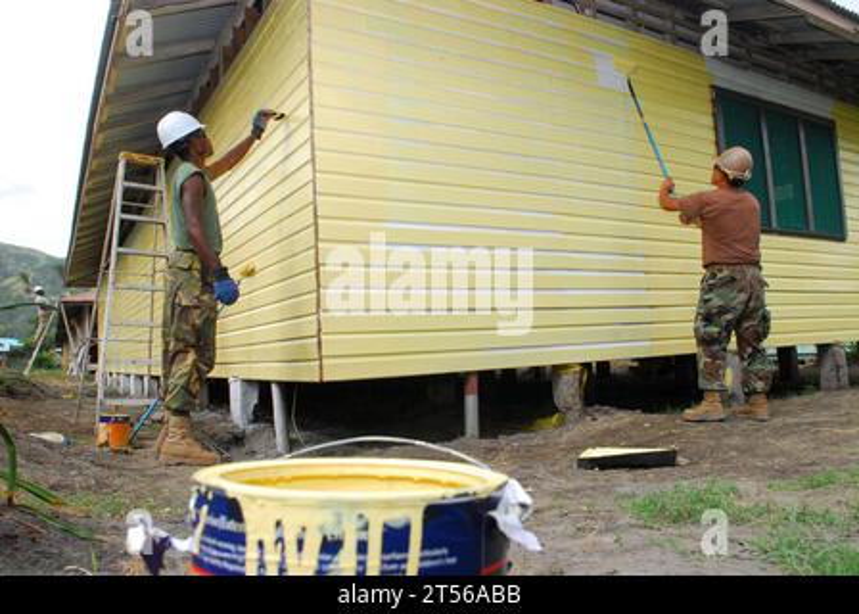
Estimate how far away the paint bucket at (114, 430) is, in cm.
524.6
